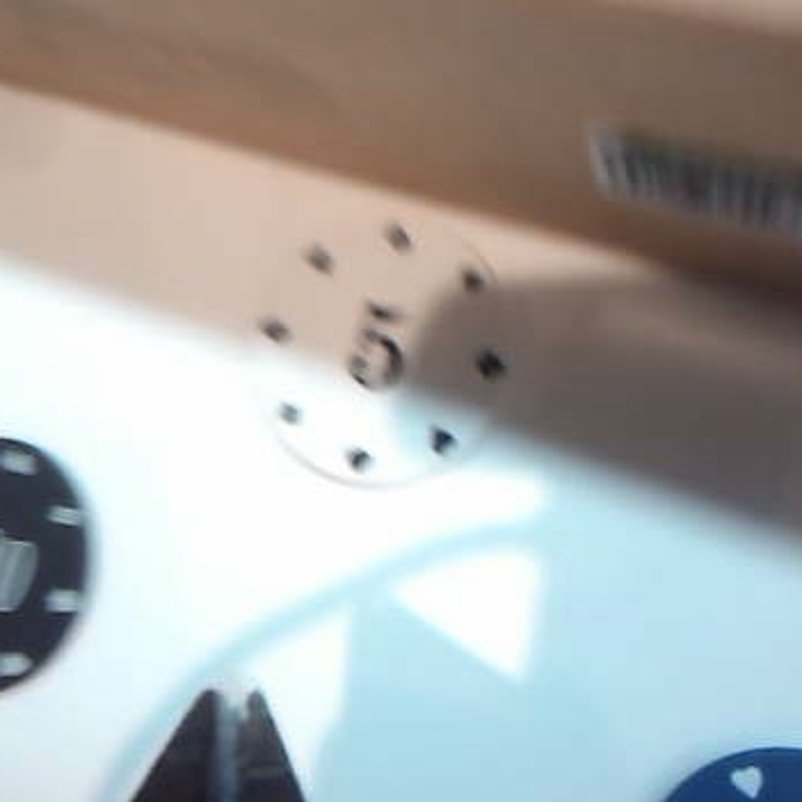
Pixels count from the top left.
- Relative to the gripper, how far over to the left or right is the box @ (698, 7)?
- 3.6 cm right
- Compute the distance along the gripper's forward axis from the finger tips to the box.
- 1.4 cm
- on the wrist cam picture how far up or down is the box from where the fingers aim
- 5.9 cm up
